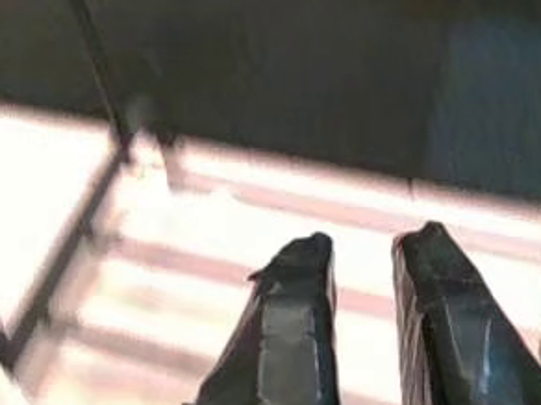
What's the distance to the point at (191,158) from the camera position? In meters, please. 1.044
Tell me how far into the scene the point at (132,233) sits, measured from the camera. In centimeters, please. 98.1
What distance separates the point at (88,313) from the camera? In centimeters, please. 92.1
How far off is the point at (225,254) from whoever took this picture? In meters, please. 0.953
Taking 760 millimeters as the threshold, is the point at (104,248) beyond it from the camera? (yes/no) yes
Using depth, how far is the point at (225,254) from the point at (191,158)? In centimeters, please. 16.5
